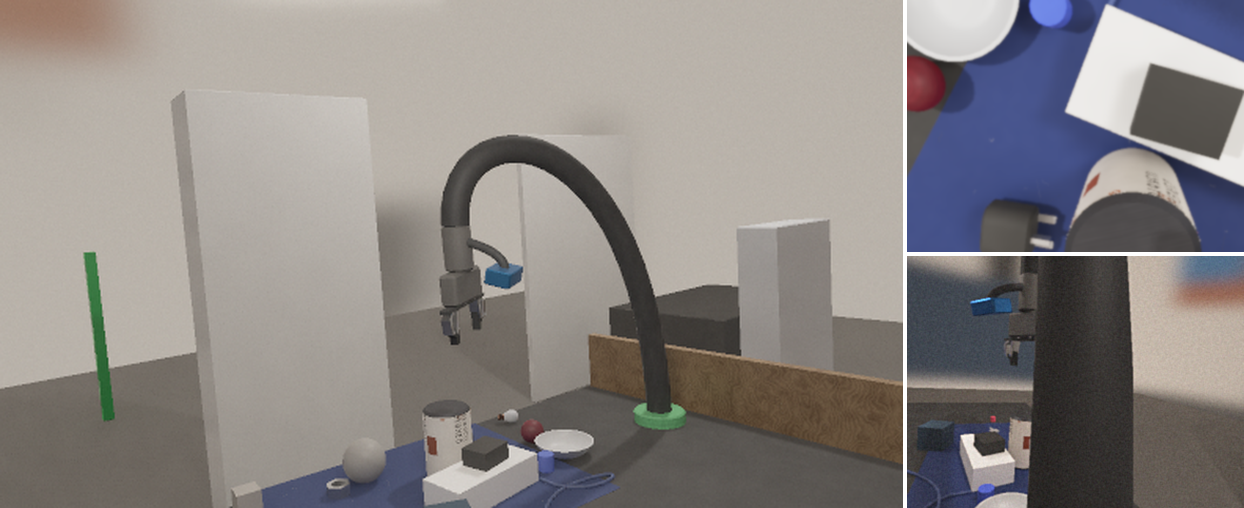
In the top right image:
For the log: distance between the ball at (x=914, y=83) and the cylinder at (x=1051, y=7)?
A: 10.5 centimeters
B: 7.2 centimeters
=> A
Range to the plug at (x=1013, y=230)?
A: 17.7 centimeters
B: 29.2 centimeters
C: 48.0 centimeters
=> B
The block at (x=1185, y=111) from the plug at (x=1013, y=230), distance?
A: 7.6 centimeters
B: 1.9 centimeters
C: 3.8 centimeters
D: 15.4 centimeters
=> D
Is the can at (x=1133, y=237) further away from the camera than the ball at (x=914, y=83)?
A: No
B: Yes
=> A
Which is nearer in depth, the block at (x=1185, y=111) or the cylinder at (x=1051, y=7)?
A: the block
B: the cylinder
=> A
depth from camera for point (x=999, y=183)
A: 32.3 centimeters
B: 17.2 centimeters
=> A
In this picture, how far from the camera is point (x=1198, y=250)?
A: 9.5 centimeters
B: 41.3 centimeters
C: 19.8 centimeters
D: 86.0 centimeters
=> C
